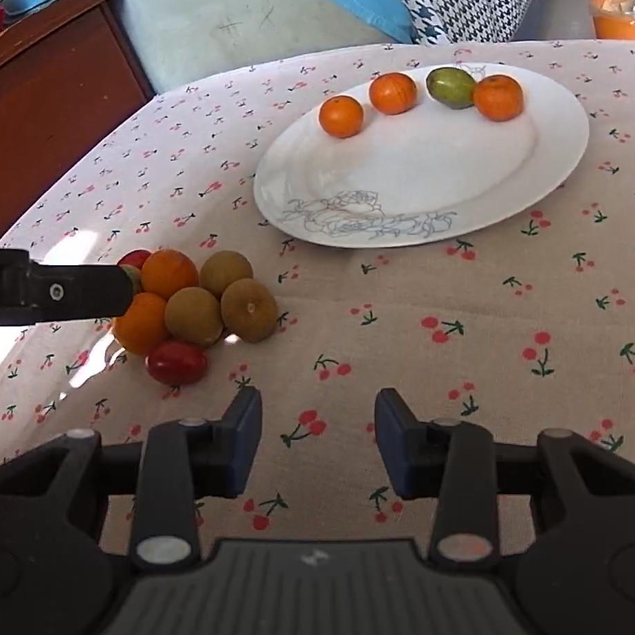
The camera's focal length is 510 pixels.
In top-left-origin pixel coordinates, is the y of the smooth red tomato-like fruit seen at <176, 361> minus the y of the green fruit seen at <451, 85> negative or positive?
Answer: positive
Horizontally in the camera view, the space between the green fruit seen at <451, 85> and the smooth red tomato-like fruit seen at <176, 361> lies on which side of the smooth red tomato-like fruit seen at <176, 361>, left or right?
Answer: right
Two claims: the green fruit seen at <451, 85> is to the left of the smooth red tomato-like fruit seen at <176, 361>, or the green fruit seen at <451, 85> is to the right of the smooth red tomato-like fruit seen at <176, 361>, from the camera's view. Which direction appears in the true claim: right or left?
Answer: right
